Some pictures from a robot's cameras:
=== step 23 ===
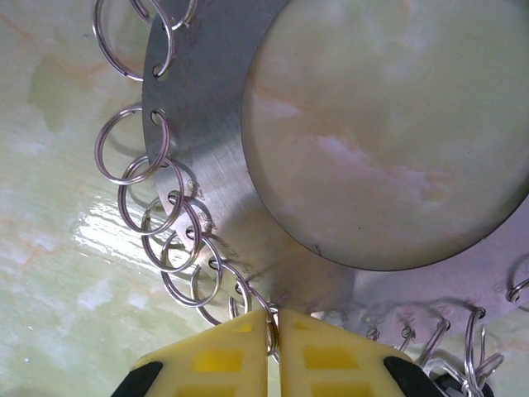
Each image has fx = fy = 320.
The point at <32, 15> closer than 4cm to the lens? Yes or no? no
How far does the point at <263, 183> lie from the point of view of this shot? Close to 9.6cm.
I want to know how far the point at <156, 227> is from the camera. 10.1cm from the camera.
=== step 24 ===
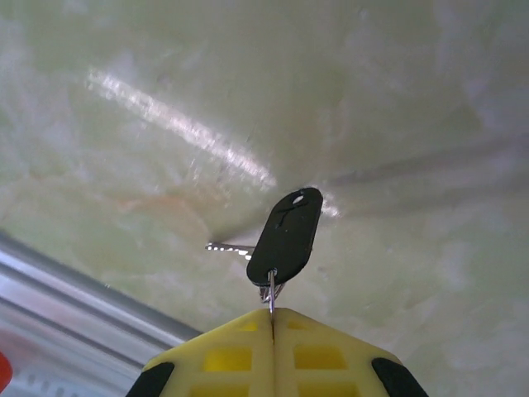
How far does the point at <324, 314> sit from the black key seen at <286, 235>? Roughly 7.1cm in a straight line.
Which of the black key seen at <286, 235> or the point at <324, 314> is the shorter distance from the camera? The black key seen at <286, 235>.
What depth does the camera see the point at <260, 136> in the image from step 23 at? It's roughly 9.2cm from the lens.
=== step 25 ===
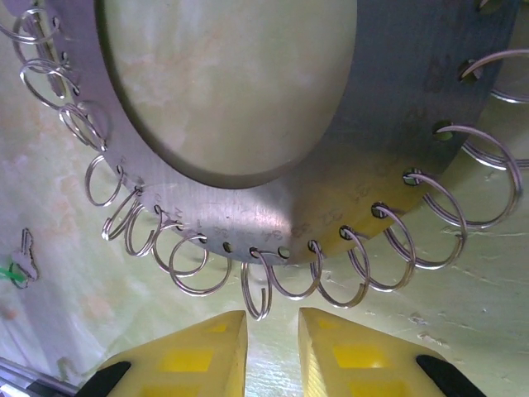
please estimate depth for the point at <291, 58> I'd say 8.1cm.
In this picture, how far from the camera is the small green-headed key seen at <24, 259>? About 23.4cm.
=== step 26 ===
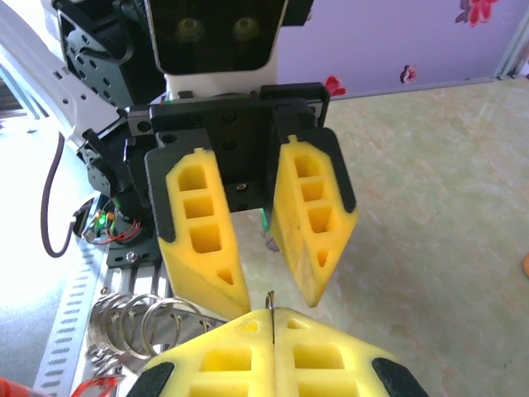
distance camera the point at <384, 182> Around 48.8cm.
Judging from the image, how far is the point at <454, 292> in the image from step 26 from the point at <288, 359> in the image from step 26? Roughly 37.5cm.
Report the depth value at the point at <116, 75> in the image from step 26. Around 21.8cm.
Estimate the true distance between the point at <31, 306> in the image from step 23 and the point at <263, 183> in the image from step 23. It comes to 9.0cm.
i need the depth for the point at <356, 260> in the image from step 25 9.4cm or so.
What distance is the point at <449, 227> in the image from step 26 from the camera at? The camera is 42.6cm from the point at <449, 227> in the image from step 26.
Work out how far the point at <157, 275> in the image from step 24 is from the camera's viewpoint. 16.7cm from the camera.
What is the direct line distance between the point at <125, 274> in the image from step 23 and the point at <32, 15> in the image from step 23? 7.8cm
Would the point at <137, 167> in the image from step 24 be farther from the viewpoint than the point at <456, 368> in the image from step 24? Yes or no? no
